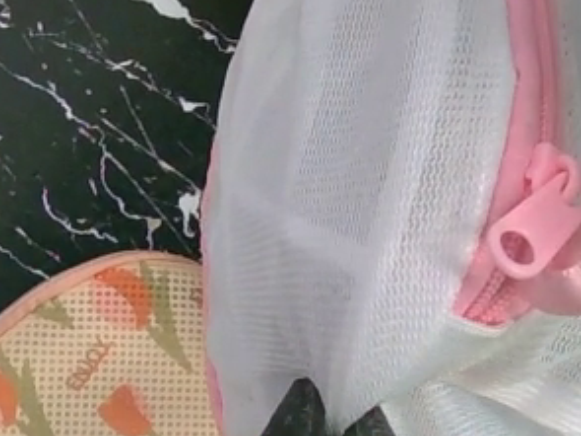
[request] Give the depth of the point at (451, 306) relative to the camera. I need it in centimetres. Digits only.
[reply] 11.0
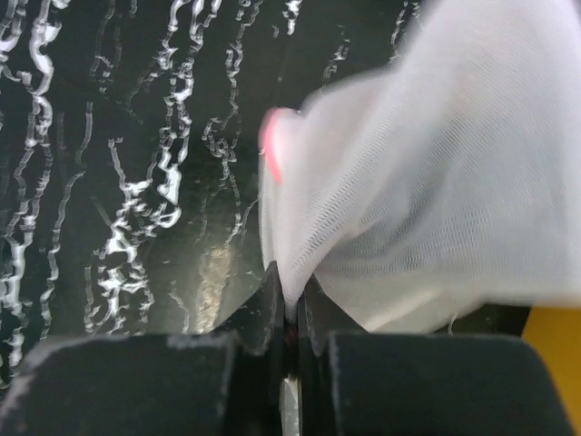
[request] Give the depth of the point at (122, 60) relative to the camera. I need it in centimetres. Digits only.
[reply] 29.6
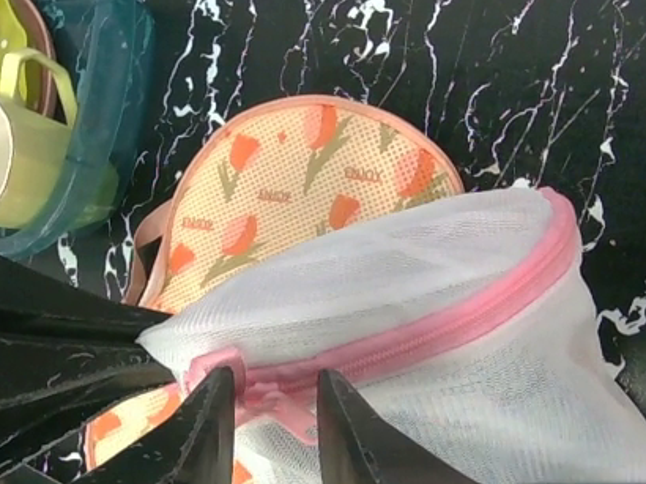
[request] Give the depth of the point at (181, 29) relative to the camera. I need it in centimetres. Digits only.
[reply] 47.0
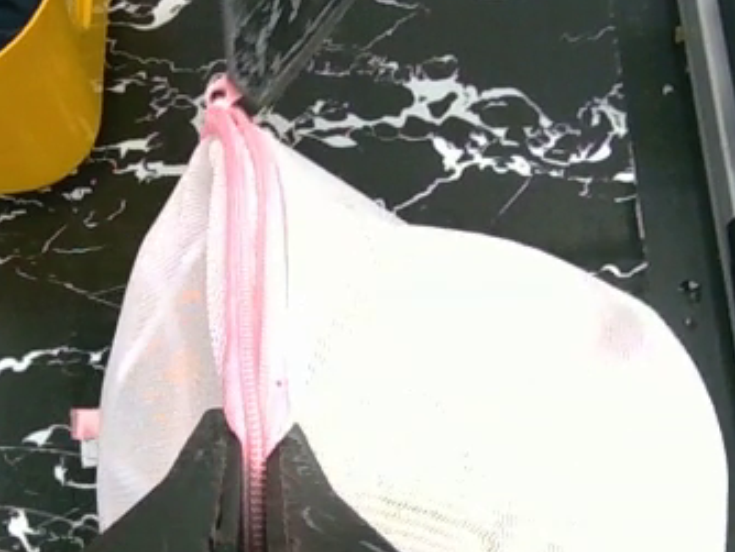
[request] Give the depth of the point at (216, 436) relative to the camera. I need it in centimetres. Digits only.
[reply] 12.7
